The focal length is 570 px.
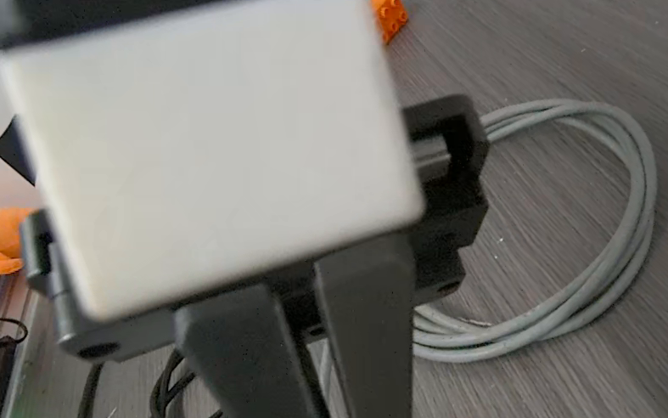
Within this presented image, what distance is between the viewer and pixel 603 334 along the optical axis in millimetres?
272

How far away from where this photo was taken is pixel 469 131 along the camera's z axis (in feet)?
0.43

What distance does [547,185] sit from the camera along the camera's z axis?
0.36m

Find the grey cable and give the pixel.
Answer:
[614, 227]

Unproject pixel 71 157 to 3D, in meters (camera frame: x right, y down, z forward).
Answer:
(-0.020, -0.003, 0.048)

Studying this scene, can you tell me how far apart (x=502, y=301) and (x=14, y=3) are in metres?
0.31

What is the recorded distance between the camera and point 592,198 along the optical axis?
0.33 m

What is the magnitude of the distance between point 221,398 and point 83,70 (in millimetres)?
79

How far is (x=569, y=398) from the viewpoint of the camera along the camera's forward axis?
261mm

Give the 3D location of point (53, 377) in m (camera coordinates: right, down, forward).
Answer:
(-0.236, 0.139, 0.532)

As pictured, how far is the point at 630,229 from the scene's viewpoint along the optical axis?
0.30 metres

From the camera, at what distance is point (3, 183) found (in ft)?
2.50

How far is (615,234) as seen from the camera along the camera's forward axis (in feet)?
0.99

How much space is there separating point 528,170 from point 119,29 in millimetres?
363

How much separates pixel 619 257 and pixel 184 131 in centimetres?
29.7
